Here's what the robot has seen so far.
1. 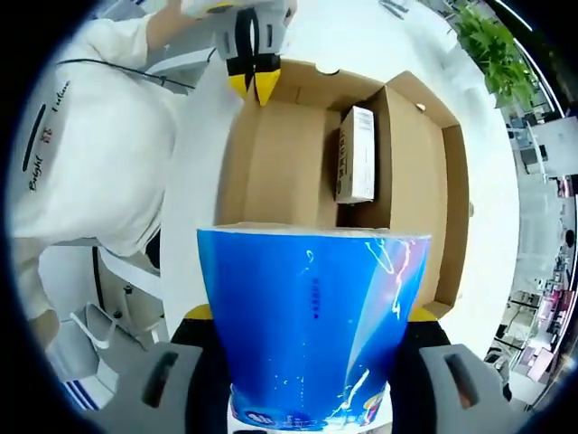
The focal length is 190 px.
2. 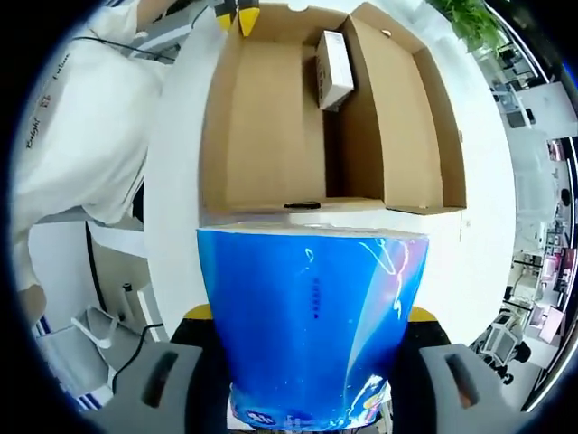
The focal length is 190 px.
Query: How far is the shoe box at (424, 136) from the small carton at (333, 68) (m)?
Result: 0.146 m
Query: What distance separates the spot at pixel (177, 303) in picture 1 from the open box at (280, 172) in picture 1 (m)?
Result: 0.246 m
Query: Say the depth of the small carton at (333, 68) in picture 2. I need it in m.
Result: 0.167 m
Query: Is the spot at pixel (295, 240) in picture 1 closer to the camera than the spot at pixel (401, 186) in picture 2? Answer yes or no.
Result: yes
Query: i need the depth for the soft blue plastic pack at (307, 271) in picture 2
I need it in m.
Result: 0.060 m
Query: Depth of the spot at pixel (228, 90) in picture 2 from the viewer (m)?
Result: 0.189 m
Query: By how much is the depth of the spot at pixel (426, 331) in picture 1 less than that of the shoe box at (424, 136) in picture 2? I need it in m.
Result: 0.135 m
